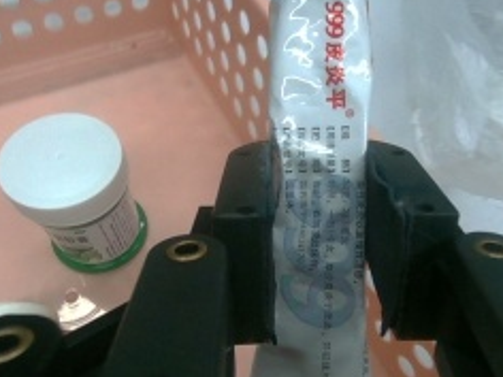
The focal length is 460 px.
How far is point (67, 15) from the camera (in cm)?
22.8
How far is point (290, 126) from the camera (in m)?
0.093
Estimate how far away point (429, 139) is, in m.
0.245
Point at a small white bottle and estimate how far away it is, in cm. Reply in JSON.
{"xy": [60, 160], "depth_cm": 15.4}
